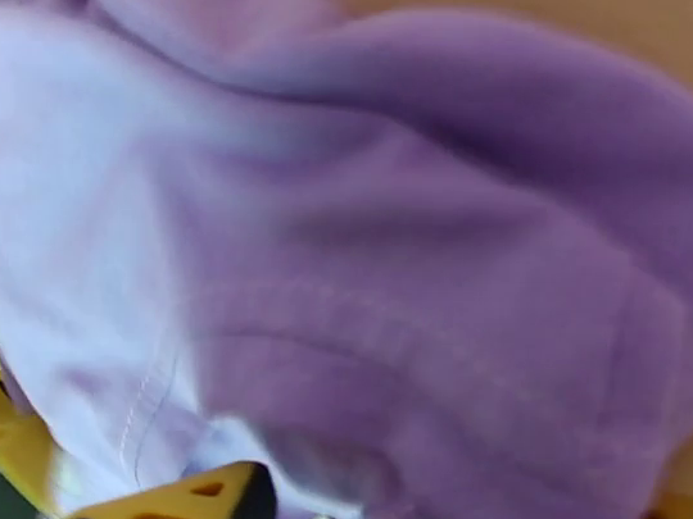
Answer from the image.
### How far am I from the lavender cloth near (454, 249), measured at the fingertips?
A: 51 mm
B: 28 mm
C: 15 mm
A: 51 mm

